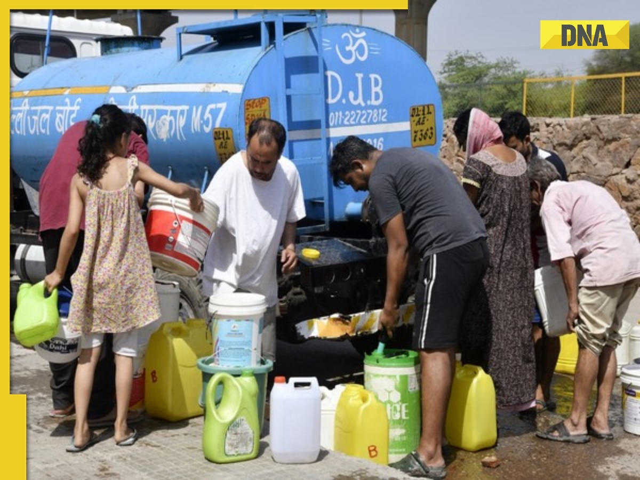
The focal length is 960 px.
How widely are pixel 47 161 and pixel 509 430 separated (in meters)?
4.81

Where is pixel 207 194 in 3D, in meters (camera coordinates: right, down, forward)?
(-0.68, -0.27, 5.80)

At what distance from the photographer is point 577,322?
588cm

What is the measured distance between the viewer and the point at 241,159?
582cm

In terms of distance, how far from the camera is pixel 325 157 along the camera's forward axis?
695 cm

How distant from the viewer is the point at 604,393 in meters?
6.03

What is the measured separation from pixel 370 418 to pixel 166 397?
131 centimetres

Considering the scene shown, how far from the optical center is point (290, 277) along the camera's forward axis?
6539mm

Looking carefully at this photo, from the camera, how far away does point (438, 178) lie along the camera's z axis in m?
5.34

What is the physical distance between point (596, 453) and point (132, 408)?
2.82m

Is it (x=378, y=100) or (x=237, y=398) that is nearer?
(x=237, y=398)

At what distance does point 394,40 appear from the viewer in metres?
7.39

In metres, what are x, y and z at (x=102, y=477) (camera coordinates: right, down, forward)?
(-1.10, 1.20, 4.86)

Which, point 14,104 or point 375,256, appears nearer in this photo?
point 375,256

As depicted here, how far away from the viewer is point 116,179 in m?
5.21

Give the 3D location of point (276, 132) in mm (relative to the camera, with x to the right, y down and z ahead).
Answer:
(-254, -622, 5574)

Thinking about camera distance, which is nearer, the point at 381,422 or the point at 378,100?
the point at 381,422

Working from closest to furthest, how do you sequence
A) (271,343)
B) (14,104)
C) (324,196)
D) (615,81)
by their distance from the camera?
1. (271,343)
2. (324,196)
3. (14,104)
4. (615,81)

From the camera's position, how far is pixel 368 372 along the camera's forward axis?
549cm

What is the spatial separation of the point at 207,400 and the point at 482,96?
72.5 ft

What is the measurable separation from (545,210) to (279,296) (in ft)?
6.16

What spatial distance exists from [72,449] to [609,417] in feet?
11.7

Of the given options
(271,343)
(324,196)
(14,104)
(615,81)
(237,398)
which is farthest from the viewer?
(615,81)
